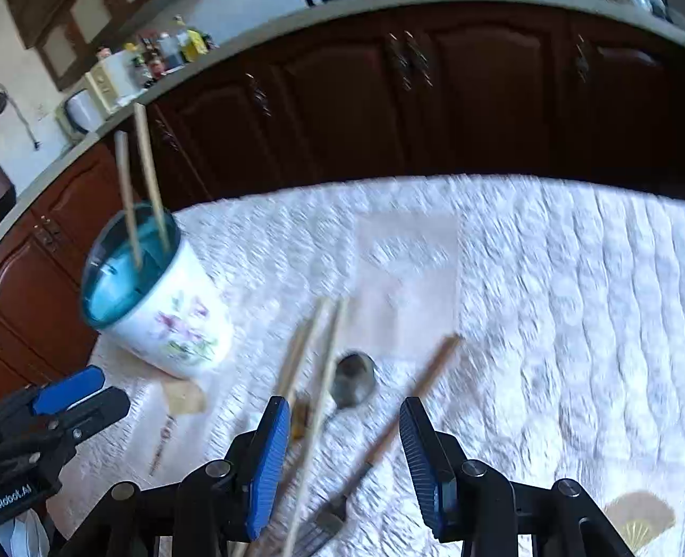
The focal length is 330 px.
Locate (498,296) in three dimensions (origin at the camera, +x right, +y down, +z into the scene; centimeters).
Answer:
(12.5, 1.1, 24.2)

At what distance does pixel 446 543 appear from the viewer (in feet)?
0.455

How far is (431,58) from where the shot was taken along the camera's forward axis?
24.82 inches

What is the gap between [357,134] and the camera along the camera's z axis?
85.3 centimetres

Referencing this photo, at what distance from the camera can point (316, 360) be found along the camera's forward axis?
0.851ft

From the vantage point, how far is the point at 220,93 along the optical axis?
818 mm

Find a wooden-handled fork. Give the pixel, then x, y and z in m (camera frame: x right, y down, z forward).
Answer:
(389, 435), at (0.032, 0.105, 0.201)

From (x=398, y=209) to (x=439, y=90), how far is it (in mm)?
592

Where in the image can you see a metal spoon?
[352, 376]

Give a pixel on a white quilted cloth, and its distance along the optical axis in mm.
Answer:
(575, 318), 209 mm

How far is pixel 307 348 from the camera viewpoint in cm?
26.9

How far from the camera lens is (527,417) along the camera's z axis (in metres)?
0.178

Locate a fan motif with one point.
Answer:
(639,520)

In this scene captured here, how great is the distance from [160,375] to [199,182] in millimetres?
998

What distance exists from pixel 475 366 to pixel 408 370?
0.164 feet

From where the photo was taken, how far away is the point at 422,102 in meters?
0.728

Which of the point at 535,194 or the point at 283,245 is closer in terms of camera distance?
the point at 535,194

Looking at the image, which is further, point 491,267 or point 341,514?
point 491,267

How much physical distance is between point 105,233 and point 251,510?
1.022 feet

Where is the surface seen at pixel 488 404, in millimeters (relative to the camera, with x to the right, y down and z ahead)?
(99, 82, 194)

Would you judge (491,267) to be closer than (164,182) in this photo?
Yes
